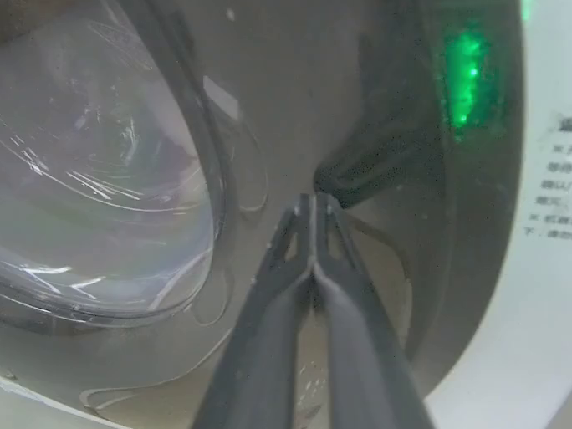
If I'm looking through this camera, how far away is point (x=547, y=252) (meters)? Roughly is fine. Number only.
0.14

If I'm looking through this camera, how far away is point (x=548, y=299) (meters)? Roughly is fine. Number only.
0.16

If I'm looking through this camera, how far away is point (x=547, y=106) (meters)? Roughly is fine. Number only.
0.11

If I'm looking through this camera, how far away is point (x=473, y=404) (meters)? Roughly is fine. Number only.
0.23

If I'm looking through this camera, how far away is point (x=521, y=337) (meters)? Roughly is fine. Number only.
0.18

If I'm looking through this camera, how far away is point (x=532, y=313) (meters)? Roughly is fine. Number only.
0.17

